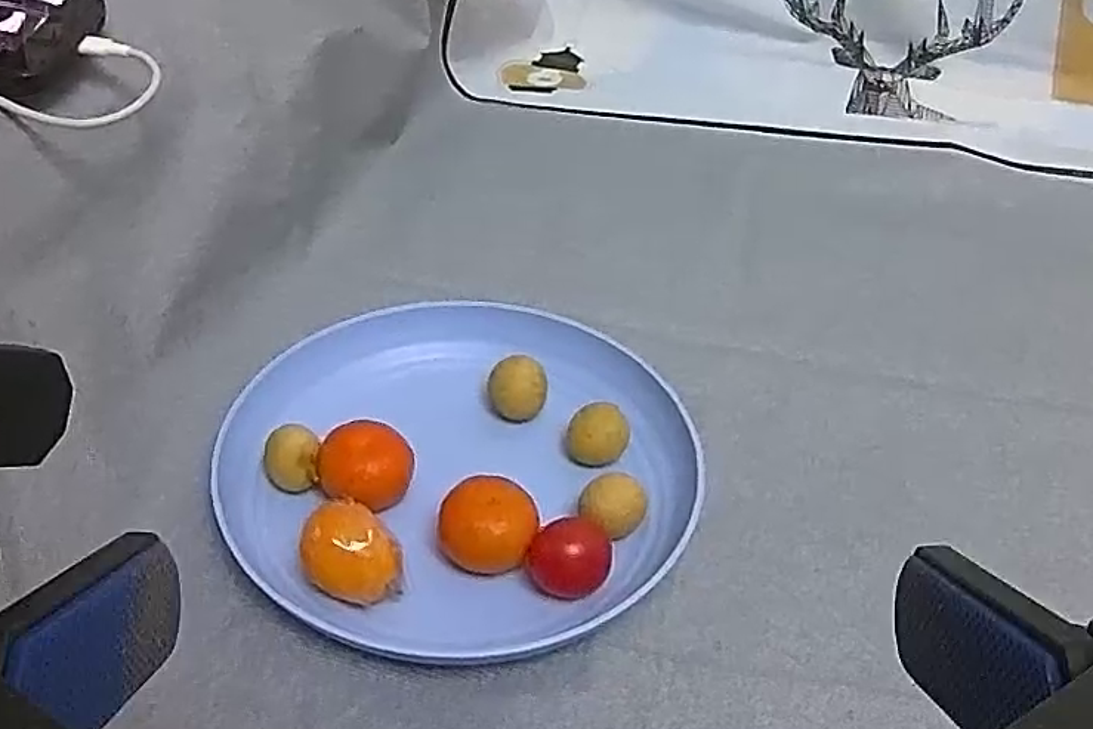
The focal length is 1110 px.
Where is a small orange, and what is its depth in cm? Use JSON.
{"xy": [346, 547], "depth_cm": 39.3}
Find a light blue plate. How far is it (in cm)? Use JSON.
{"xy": [413, 367], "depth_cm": 50.6}
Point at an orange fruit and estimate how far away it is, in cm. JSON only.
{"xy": [487, 521], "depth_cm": 40.6}
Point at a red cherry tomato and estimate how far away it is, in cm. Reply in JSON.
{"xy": [568, 561], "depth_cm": 39.9}
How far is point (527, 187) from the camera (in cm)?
65.0
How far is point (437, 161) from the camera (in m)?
0.667
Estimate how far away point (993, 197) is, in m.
0.635
